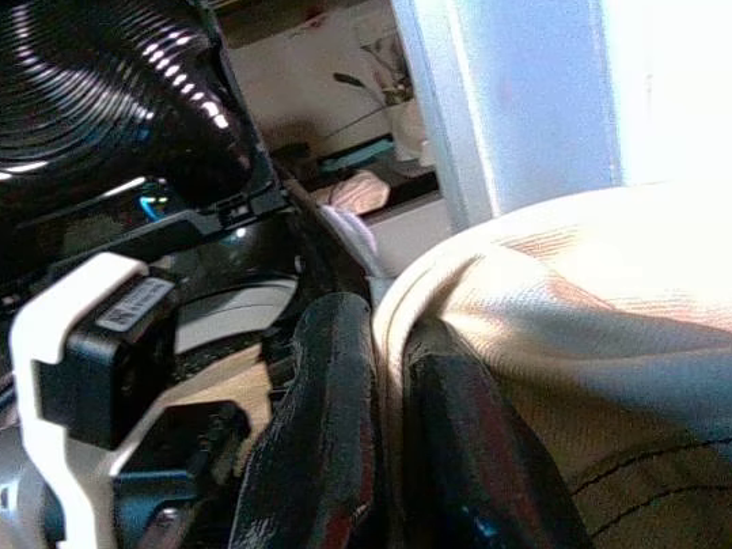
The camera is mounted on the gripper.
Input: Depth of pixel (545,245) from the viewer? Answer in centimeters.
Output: 9.4
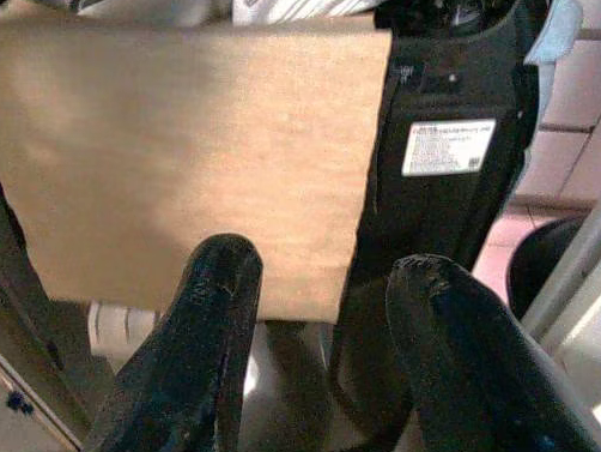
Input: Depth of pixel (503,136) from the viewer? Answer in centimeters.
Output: 36.4
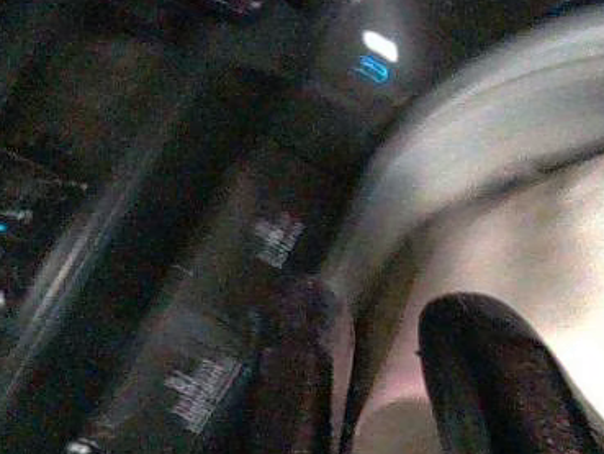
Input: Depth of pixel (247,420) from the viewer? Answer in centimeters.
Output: 6.9
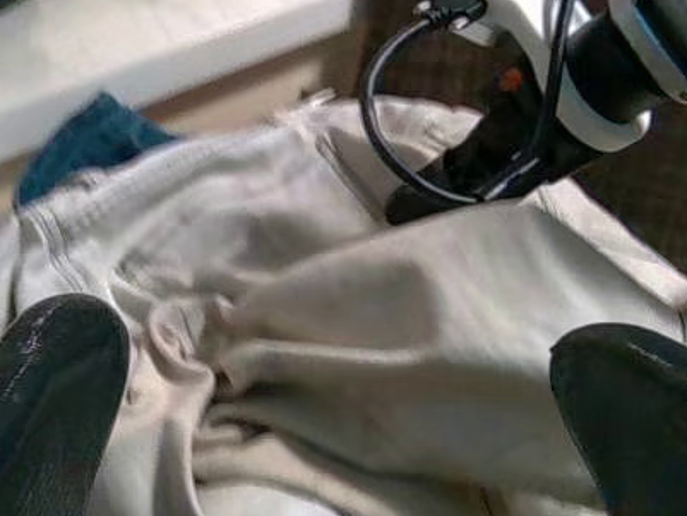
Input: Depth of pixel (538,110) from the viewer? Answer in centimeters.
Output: 30.6
